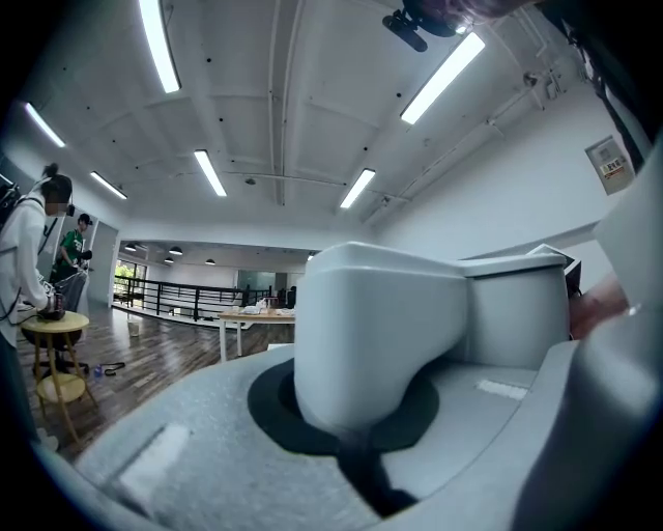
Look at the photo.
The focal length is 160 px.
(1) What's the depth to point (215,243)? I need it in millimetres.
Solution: 3539 mm
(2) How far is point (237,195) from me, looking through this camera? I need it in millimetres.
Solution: 3657 mm
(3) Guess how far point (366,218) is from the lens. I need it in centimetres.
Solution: 455.1 cm
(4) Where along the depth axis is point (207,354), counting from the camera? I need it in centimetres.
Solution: 178.1 cm
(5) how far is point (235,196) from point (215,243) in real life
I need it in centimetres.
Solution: 136.8 cm
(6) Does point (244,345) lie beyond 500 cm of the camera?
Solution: no
